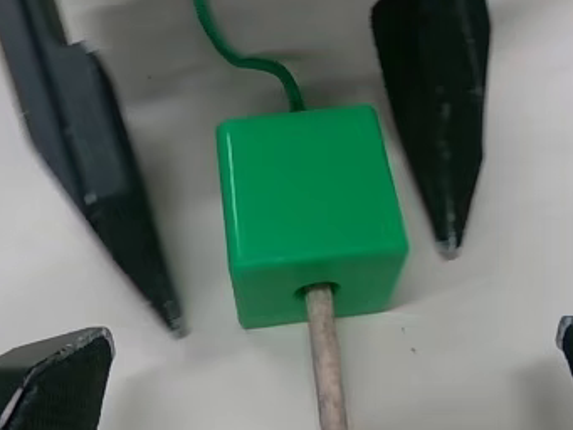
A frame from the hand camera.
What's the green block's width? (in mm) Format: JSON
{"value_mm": 28}
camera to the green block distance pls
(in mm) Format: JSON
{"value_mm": 106}
